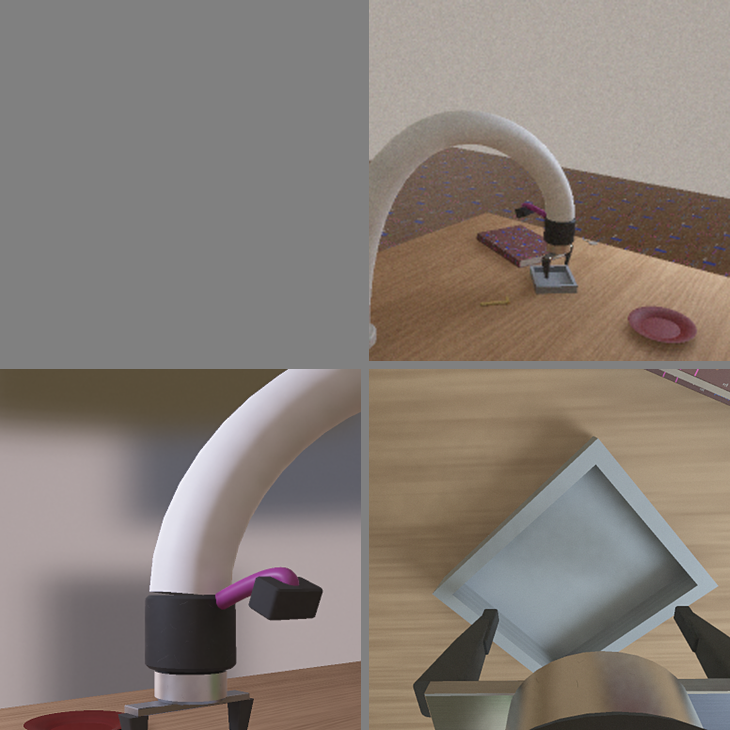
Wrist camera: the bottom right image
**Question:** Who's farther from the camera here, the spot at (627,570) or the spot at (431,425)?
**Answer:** the spot at (627,570)

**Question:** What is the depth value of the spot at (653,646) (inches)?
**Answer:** 7.6 inches

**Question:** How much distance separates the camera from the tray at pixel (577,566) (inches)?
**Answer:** 6.6 inches

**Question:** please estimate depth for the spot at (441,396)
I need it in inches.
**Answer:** 5.4 inches

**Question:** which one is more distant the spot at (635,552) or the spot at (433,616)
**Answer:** the spot at (433,616)

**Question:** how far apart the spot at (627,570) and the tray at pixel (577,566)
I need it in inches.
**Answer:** 1.1 inches

